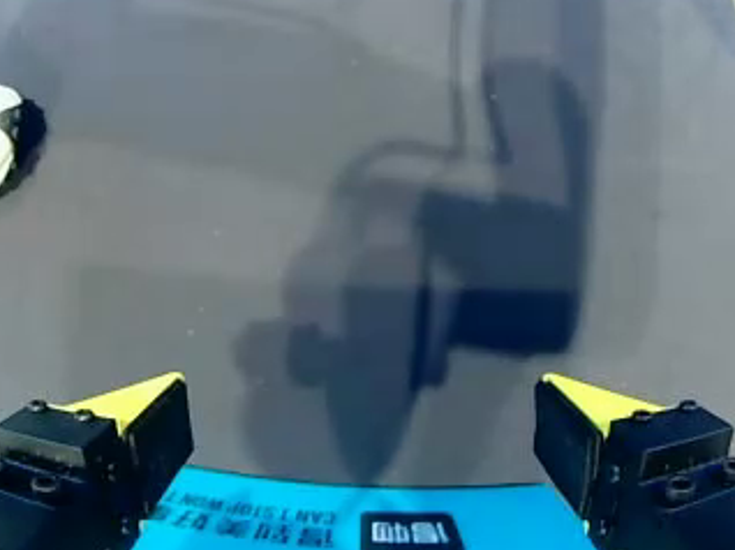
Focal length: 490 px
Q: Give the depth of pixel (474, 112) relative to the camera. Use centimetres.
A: 33.4 cm
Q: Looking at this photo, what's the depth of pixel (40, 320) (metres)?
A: 0.328 m
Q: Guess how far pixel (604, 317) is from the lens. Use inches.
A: 13.0 in
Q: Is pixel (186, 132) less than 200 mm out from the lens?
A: no
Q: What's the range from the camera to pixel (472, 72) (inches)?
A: 13.2 in
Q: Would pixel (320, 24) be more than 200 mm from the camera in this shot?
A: yes
